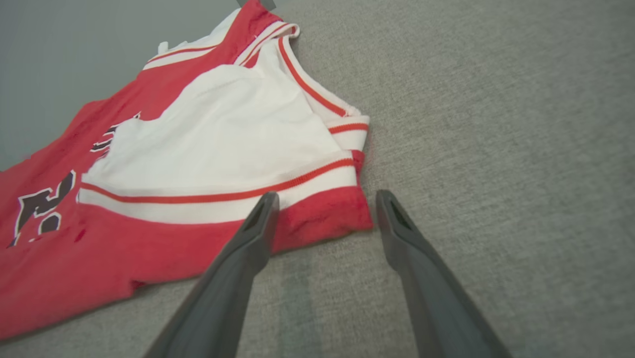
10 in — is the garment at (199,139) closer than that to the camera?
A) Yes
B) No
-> A) Yes
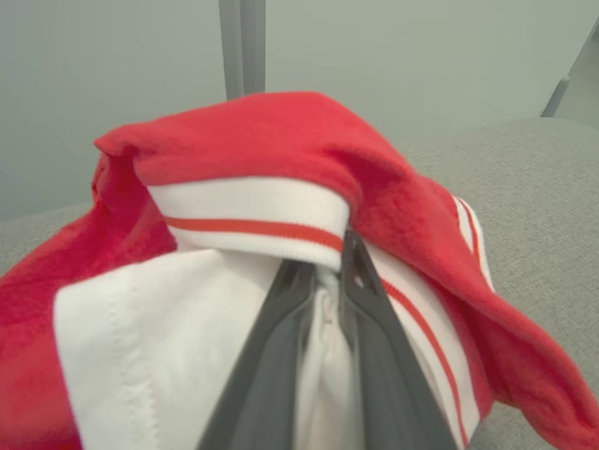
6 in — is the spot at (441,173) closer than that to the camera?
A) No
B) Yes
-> A) No
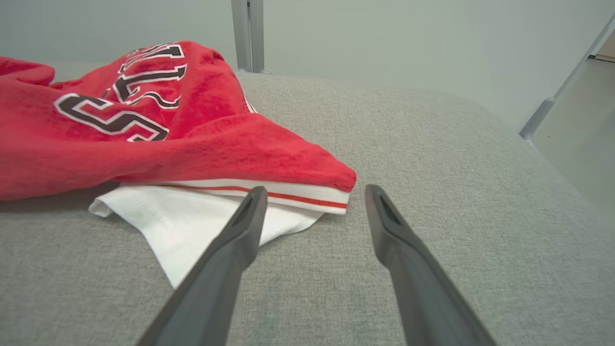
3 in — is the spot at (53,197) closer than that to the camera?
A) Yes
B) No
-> B) No
